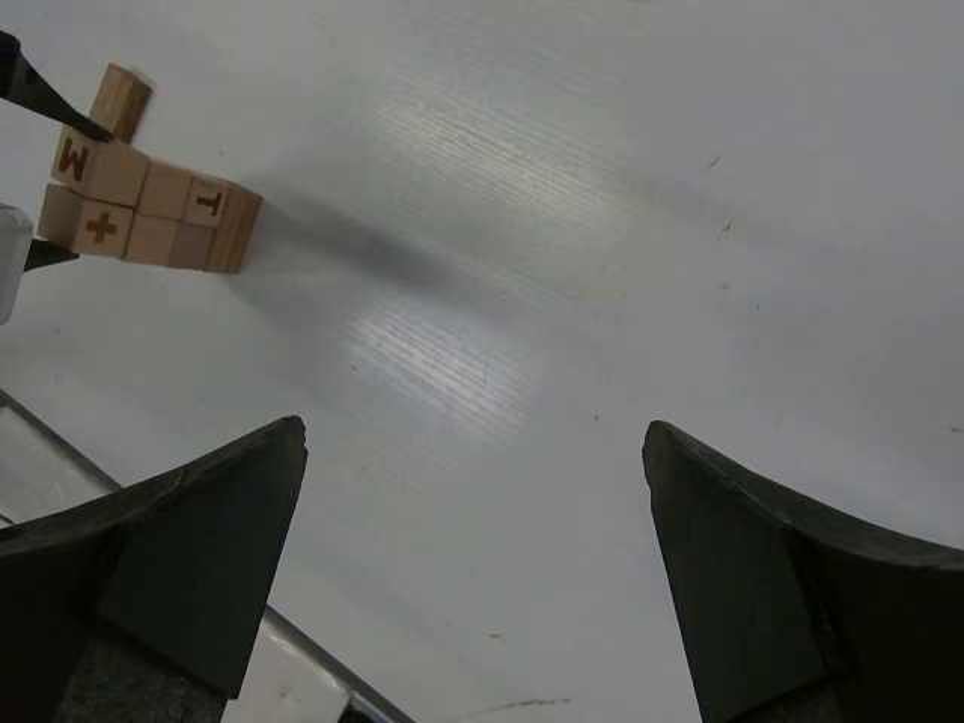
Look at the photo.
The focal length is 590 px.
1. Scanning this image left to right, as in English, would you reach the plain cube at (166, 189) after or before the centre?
Before
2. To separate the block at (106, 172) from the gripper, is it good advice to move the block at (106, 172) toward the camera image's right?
No
